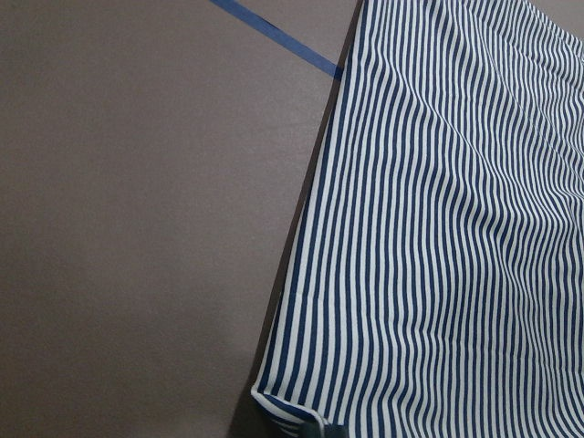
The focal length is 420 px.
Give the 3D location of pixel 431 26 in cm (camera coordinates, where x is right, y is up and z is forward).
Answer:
(10.3, 14.5, 31.5)

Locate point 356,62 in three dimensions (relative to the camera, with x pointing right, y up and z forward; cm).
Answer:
(4.0, 10.0, 26.6)

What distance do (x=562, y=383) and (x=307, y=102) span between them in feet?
0.815

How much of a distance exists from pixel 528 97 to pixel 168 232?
12.71 inches

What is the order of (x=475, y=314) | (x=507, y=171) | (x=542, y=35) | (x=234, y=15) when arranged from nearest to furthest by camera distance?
1. (x=234, y=15)
2. (x=475, y=314)
3. (x=507, y=171)
4. (x=542, y=35)

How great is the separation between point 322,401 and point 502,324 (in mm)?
138

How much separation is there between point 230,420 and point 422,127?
20.7 cm

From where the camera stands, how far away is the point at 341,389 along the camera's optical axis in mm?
199

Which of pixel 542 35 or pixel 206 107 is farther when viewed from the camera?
pixel 542 35

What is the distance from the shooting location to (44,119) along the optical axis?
0.576 ft

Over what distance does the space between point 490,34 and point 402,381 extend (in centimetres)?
29.5

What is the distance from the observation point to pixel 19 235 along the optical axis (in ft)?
0.526

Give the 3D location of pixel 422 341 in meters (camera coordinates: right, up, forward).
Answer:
(0.070, -0.065, 0.231)

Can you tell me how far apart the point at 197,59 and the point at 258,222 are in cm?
9.0

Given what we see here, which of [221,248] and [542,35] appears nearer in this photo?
[221,248]

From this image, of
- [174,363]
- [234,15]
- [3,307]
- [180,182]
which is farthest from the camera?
[234,15]

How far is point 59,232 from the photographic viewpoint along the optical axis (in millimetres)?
167

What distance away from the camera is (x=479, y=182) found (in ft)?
0.946

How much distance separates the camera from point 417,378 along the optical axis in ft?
0.734

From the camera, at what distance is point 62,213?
0.169m

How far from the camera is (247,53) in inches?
9.19

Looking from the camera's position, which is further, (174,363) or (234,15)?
(234,15)

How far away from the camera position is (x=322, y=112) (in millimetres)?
246
